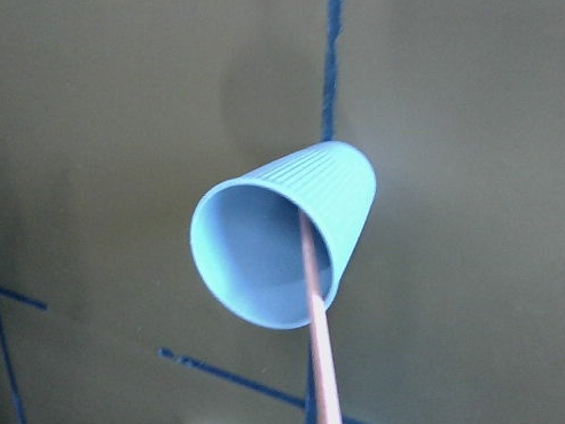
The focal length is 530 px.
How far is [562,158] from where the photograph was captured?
0.949 feet

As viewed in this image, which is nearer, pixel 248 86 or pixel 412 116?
pixel 412 116

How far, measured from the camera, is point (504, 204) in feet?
1.01

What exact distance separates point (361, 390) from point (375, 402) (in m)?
0.01

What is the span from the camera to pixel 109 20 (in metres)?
0.38

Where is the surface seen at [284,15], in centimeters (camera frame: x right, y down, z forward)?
(0.1, -12.2, 32.5)

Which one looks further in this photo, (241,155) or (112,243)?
(112,243)

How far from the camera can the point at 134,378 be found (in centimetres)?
49.5

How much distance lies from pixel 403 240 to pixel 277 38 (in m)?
0.15

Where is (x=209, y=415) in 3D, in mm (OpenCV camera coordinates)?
(-64, 179, 469)

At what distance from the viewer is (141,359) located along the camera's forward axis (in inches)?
19.02

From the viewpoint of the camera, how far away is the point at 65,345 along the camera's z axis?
52.4cm

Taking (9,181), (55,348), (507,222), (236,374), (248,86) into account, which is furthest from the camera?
(55,348)

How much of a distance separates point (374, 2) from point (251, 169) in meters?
0.14

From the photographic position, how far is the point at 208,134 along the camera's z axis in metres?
0.38

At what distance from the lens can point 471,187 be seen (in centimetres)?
31.4

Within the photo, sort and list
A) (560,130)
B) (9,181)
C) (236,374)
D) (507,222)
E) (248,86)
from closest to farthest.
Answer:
1. (560,130)
2. (507,222)
3. (248,86)
4. (236,374)
5. (9,181)

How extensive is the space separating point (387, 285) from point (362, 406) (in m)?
0.10

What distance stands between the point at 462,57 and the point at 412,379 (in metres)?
0.22

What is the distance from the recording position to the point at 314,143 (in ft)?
1.13

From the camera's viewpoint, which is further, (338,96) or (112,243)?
(112,243)

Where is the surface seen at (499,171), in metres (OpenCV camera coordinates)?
(0.124, -0.023, 0.304)

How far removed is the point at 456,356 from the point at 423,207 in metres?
0.10
